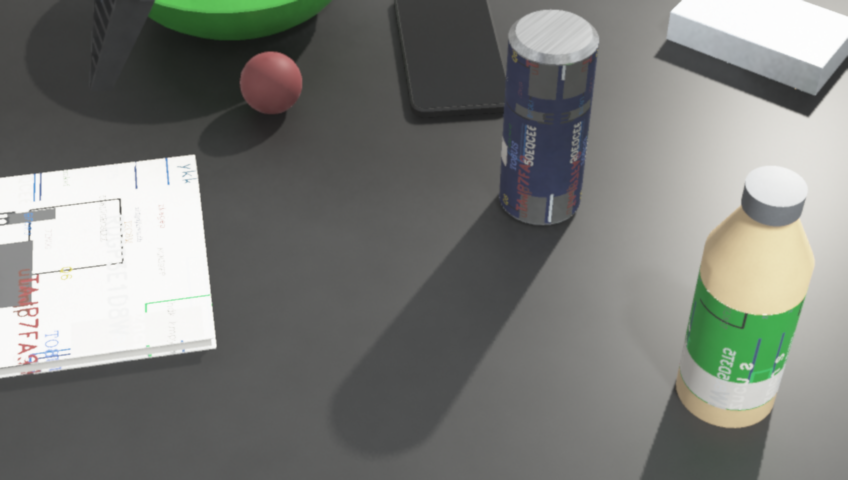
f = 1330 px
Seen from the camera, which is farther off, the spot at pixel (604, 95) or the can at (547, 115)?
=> The spot at pixel (604, 95)
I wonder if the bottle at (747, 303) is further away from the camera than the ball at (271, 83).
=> No
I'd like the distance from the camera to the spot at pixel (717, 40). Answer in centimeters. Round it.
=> 97 centimeters
